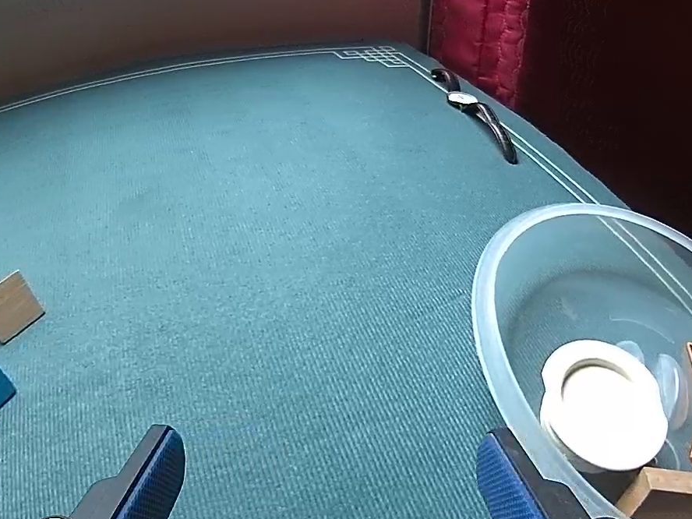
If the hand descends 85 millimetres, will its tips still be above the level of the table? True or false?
False
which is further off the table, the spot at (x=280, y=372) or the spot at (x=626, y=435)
spot at (x=626, y=435)
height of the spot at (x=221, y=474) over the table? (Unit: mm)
0
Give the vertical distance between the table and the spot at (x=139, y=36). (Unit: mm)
26
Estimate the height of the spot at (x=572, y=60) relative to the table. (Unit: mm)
65
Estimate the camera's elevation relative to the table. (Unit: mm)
176
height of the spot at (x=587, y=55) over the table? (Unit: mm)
73
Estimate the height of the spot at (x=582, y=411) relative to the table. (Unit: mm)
20
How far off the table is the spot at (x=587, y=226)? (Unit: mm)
26
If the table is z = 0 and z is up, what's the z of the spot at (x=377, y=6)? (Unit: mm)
41
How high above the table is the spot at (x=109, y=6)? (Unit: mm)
68
